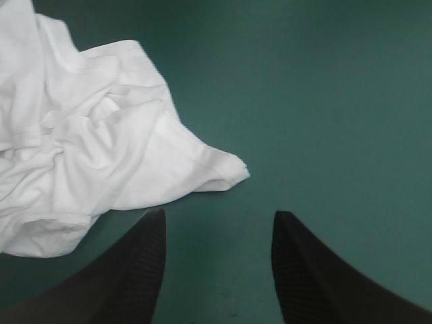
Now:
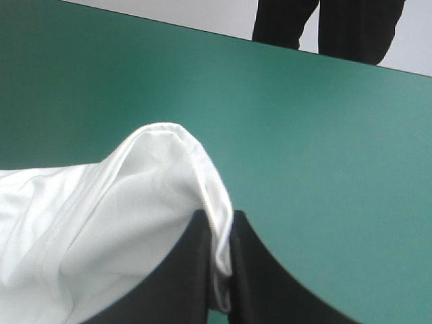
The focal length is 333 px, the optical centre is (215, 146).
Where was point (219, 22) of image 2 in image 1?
out of view
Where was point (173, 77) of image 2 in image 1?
out of view
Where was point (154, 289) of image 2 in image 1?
on the gripper
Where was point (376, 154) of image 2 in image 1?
out of view
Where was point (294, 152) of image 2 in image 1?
[395, 40]
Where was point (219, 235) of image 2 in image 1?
moved
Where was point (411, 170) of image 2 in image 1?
out of view
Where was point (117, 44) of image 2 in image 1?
out of view
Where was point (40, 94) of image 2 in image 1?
out of view
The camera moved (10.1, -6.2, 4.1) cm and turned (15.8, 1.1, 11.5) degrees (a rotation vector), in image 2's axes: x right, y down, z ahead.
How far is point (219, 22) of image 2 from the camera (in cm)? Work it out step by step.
Match in image 1: out of view, so can't triangulate
Estimated depth ≈ 162.5 cm
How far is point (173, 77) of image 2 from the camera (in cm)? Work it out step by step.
Match in image 1: out of view, so can't triangulate
Estimated depth ≈ 46.7 cm
